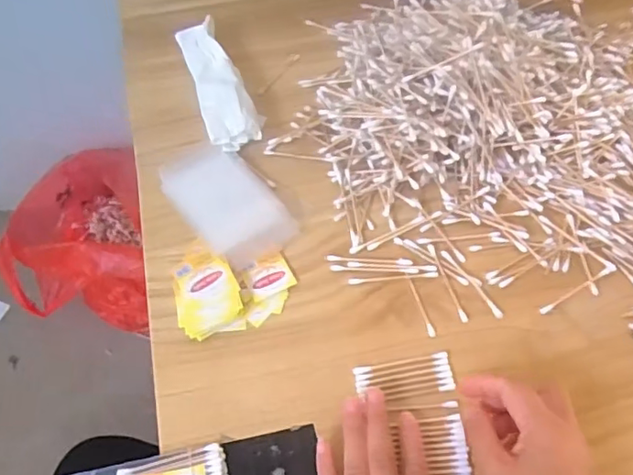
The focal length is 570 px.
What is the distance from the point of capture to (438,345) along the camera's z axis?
44.7 cm

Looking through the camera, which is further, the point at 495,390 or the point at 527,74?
the point at 527,74

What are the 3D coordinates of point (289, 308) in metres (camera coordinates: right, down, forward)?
(-0.023, 0.058, 0.465)

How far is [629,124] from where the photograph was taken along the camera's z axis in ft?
1.771

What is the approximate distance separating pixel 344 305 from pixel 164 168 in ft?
0.692

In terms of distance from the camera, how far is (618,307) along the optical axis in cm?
46.5

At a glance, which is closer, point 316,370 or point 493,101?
point 316,370

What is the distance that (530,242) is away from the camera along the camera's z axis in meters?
0.493

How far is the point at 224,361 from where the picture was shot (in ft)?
1.457

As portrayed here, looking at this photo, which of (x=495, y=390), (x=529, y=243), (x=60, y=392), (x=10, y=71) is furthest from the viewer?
(x=10, y=71)

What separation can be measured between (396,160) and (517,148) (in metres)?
0.108

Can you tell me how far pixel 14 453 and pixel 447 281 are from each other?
0.845 m

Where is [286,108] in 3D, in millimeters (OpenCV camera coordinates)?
(-32, -133, 586)

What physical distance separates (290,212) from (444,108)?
0.534 feet

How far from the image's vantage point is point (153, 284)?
0.482 m

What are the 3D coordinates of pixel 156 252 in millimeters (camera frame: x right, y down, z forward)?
(-140, 13, 489)

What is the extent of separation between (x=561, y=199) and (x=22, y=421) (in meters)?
0.925

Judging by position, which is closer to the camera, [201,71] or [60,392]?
[201,71]

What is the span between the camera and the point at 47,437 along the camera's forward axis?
3.159ft

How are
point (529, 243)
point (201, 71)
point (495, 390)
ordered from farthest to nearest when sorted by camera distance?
point (201, 71) → point (529, 243) → point (495, 390)

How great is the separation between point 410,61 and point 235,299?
0.897 feet

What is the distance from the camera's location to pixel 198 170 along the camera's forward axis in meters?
0.518

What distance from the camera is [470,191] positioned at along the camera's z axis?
51.2 cm
